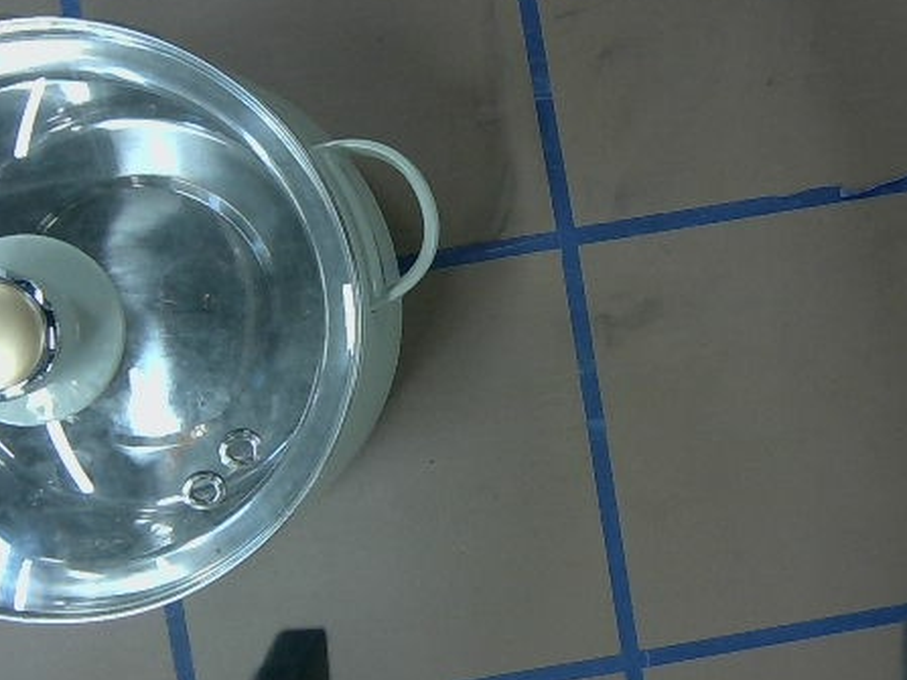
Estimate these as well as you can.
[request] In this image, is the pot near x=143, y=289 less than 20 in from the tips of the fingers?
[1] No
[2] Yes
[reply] [2]
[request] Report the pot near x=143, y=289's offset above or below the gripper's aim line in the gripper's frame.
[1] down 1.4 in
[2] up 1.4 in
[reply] [2]
